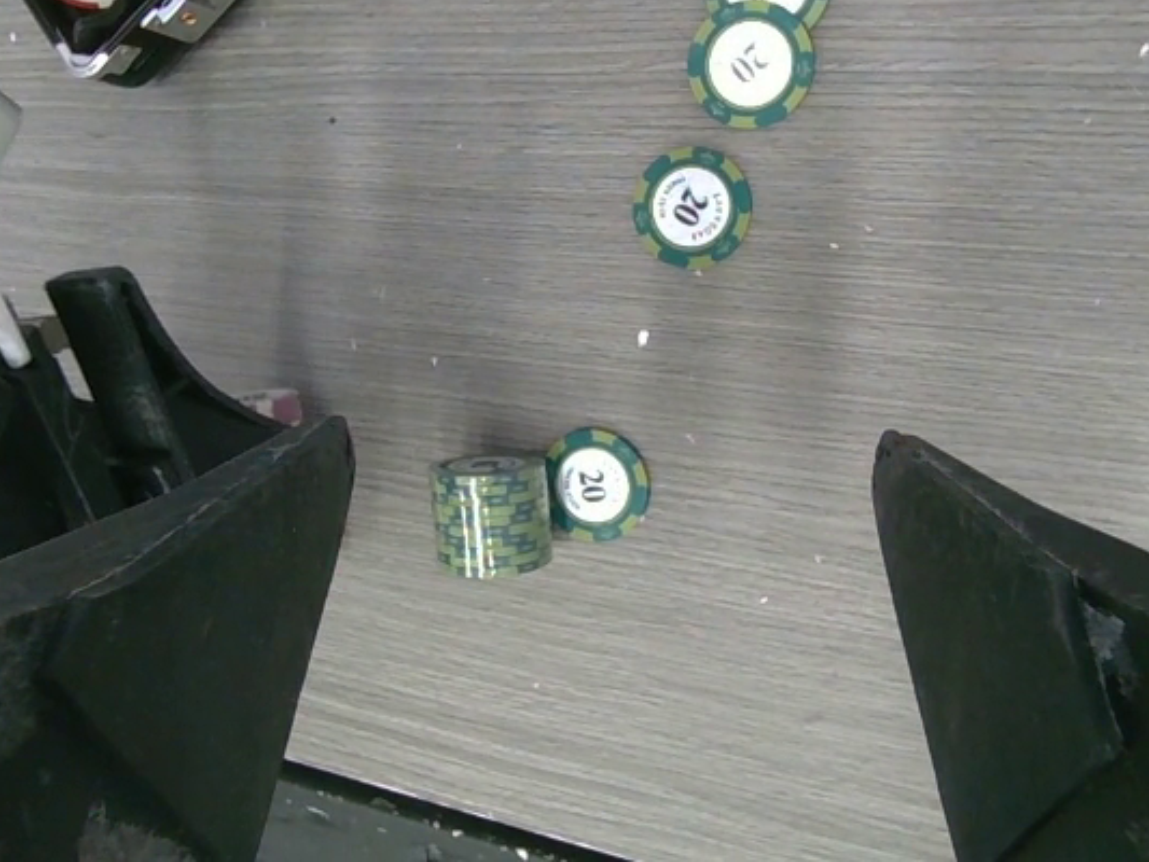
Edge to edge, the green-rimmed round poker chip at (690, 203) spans 0.040 m.
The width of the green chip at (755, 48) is 0.040 m.
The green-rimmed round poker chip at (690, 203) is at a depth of 0.308 m.
